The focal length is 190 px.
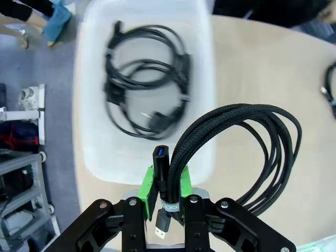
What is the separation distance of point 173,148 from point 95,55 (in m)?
0.242

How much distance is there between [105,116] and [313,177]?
1.760 feet

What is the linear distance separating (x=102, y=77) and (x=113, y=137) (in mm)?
131

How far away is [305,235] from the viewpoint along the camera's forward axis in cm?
40.1

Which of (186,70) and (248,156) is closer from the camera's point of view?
(186,70)

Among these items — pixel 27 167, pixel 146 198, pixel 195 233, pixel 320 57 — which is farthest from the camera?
pixel 27 167

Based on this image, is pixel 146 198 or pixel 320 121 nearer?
pixel 146 198

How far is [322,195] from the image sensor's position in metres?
0.387

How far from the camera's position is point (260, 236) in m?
0.071

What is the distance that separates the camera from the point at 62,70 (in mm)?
1303

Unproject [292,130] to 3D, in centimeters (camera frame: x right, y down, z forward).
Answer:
(29.1, 0.3, 38.1)

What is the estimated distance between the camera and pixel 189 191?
115 mm

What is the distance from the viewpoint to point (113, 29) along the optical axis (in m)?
0.357

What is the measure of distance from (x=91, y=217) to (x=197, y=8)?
12.82 inches

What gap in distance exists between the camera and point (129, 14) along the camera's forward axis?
13.25 inches

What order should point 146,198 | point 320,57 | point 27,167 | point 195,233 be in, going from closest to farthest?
point 195,233 < point 146,198 < point 320,57 < point 27,167

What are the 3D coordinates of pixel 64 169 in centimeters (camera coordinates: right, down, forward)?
(-84.9, 33.0, 136.7)

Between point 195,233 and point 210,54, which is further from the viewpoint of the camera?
point 210,54

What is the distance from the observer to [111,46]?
1.109ft

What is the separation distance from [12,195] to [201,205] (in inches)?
62.90

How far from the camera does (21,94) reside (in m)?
1.221

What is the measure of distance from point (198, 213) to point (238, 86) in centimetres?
34.8

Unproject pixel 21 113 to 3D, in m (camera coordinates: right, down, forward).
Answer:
(-1.048, -0.112, 1.070)
